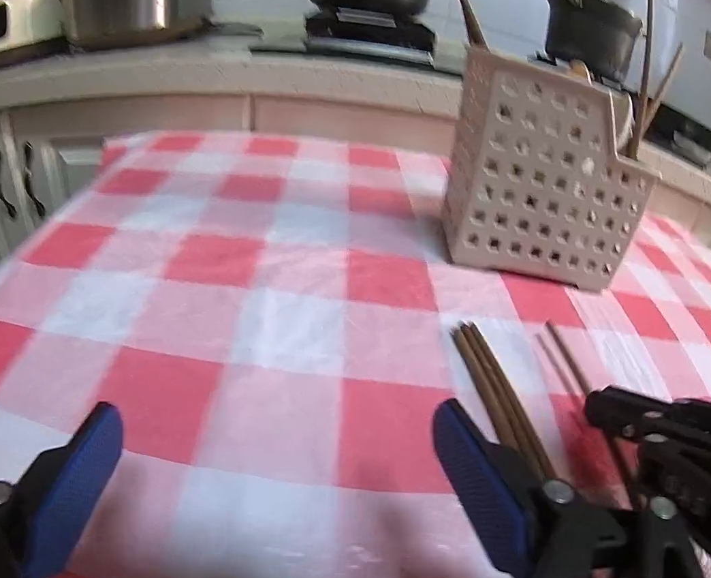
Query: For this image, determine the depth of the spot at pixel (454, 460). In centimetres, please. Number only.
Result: 10.6
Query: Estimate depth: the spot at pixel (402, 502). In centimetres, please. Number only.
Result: 15.1
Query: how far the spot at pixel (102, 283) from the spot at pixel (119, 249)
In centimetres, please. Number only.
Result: 3.9
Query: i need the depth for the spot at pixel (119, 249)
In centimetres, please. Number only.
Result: 25.3
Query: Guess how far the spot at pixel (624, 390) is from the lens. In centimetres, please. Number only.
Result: 17.6
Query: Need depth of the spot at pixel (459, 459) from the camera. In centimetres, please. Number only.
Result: 10.2
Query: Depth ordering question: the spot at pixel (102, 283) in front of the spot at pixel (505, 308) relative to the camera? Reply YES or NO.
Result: YES.
